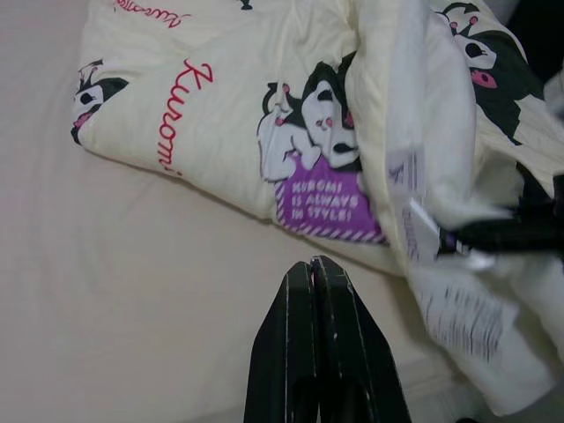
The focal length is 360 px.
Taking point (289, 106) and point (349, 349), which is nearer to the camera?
point (349, 349)

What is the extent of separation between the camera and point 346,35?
1.509ft

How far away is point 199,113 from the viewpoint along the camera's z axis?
1.390 ft

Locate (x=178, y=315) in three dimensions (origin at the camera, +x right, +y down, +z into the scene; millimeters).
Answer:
(-115, 112, 387)

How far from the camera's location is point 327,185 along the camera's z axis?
0.378 metres

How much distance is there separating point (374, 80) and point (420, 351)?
278mm

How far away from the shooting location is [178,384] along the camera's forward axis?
1.179 ft

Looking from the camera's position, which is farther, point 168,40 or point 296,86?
point 168,40

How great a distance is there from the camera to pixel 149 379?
36.3 cm

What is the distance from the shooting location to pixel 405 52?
33.7cm

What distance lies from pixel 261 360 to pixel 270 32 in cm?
48.0

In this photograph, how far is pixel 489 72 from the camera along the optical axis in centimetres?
49.4

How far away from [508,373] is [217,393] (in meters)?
0.264

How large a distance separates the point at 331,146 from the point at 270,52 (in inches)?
6.59

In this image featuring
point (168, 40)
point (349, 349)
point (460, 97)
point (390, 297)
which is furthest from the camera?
point (168, 40)

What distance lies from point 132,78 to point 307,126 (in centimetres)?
28.4

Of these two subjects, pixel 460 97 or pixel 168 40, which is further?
pixel 168 40

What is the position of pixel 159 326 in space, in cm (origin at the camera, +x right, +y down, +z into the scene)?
(-13.5, 12.4, 38.5)

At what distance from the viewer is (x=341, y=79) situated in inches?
16.45

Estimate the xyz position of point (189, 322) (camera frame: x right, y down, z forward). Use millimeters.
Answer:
(-101, 119, 383)

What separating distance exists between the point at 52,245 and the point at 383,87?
1.398ft

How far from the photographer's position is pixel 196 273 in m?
0.403

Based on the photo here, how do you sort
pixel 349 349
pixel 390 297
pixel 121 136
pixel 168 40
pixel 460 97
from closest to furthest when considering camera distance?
pixel 349 349 → pixel 460 97 → pixel 390 297 → pixel 121 136 → pixel 168 40
